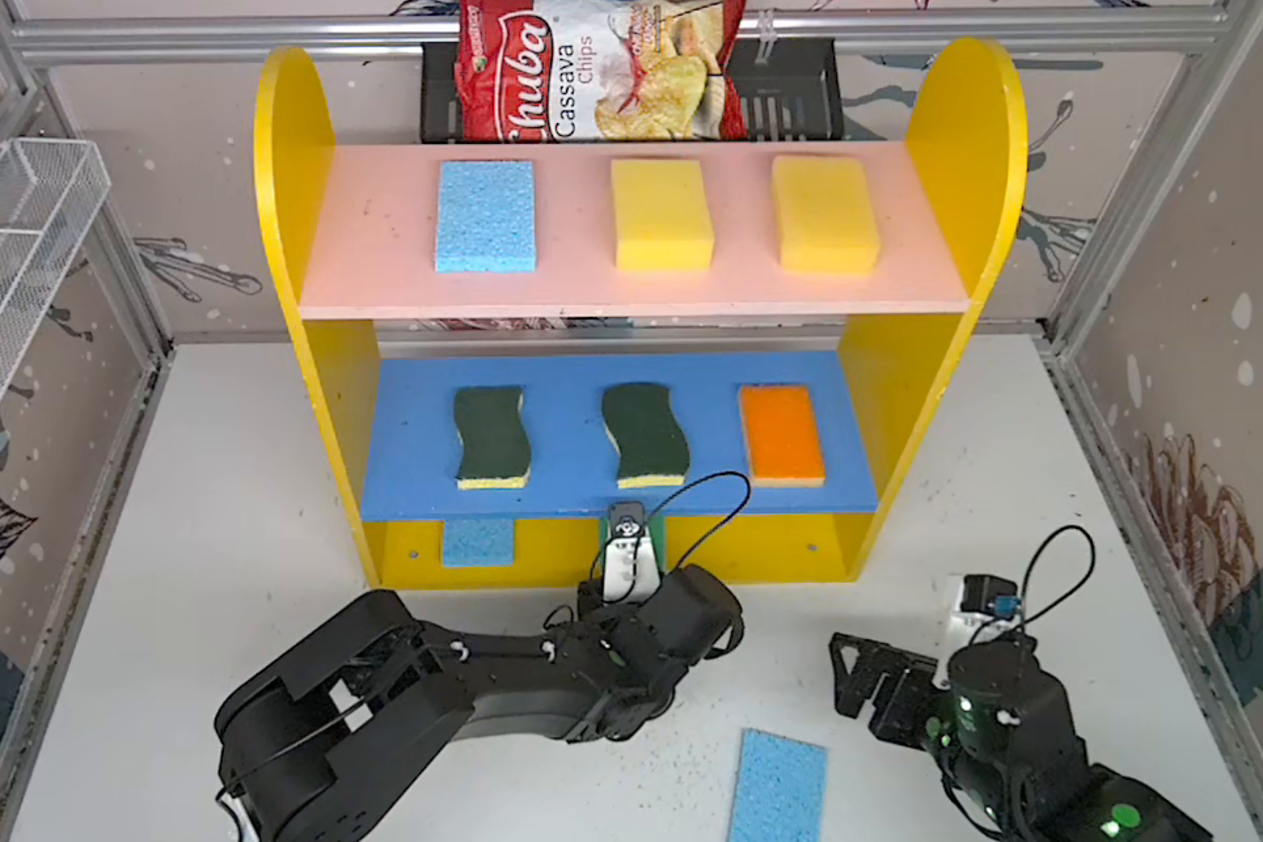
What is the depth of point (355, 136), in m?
1.034
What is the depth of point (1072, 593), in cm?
66.7
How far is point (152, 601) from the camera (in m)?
0.994
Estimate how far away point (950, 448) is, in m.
1.116
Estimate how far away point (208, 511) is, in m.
1.065
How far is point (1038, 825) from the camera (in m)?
0.606
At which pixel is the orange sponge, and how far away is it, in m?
(782, 427), 0.933 m
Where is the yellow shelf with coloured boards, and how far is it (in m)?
(503, 351), 1.255 m
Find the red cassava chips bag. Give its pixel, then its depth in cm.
(532, 68), 89.0 cm
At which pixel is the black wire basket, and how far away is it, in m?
(795, 94), 0.956 m
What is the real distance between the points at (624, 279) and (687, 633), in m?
0.272
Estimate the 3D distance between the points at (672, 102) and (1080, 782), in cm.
64.2
